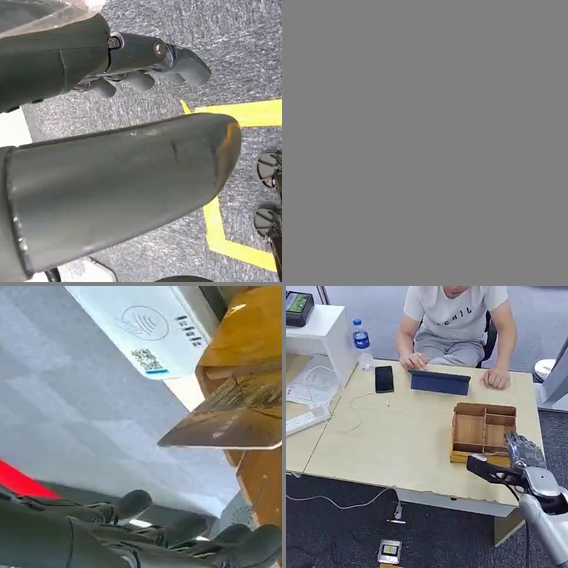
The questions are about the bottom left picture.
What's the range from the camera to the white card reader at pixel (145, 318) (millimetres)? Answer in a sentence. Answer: Measured from the camera, the white card reader at pixel (145, 318) is 229 mm away.
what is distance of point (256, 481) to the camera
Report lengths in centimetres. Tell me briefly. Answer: The distance from the camera to point (256, 481) is 20.9 cm.
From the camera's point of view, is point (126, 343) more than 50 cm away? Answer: No
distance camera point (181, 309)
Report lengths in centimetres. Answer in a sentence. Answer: Relative to the camera, point (181, 309) sits at a depth of 20.6 cm.
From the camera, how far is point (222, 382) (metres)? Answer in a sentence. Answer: The estimated depth of point (222, 382) from the camera is 0.179 m.
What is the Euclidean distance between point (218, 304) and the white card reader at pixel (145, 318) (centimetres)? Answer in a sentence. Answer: The direct distance between point (218, 304) and the white card reader at pixel (145, 318) works out to 4.6 cm.
